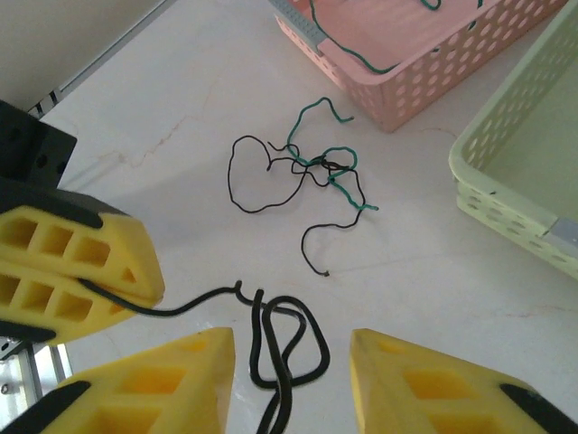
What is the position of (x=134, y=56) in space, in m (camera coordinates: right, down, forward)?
(-0.210, -0.220, 0.482)

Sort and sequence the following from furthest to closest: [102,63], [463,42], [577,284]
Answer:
[102,63] → [463,42] → [577,284]

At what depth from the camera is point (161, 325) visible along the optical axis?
32.6 centimetres

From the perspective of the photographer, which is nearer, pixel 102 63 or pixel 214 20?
pixel 214 20

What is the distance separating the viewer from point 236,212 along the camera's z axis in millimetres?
340

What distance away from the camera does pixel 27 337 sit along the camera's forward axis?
125 mm

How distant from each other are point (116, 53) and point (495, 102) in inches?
19.43

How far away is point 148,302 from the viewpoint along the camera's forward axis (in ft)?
0.457

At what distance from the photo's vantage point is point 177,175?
0.382 meters

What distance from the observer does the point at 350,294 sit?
27.9cm

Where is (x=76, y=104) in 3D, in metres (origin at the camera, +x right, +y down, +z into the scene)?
(-0.294, -0.157, 0.490)

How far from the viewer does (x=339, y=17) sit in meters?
0.373

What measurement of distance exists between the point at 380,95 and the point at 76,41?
0.533 metres

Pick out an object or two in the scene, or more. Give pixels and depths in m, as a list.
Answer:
- table [162,99]: 0.432 m
- pink basket [433,62]: 0.254 m

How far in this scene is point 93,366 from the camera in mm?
335

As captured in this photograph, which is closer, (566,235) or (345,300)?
(566,235)

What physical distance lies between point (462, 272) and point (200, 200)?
0.245 metres

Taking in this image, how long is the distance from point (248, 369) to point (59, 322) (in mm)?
184
